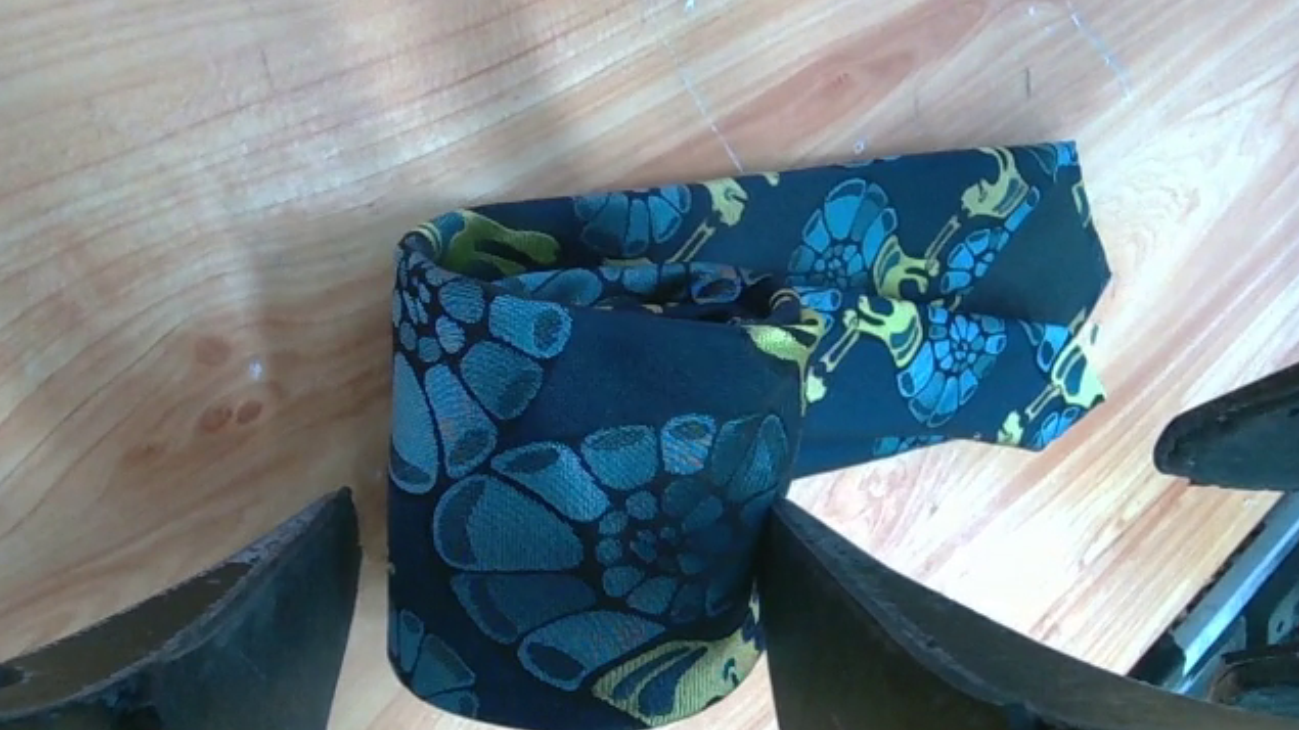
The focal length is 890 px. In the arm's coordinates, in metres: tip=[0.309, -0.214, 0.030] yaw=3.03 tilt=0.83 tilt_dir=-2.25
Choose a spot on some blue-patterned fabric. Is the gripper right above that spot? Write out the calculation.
Blue-patterned fabric: pixel (678, 344)
Going straight down, the gripper lands at: (556, 512)
Gap right in the image ~ -0.001 m
Gap up in the image ~ 0.033 m
Image right, in the arm's axes = (cos(yaw), sin(yaw)) = (cos(3.03), sin(3.03)) = (-0.994, 0.111)
Image up, in the arm's axes = (-sin(yaw), cos(yaw)) = (-0.111, -0.994)
Move = gap right * image right + gap up * image up = -0.001 * (-0.994, 0.111) + 0.033 * (-0.111, -0.994) = (-0.003, -0.033) m
Target = tip + move = (0.309, -0.214) + (-0.003, -0.033) = (0.306, -0.247) m
Length of the move = sqrt((-0.003)**2 + (-0.033)**2) = 0.033 m
Lined up (within 0.02 m)? 0.033 >= 0.02, so no
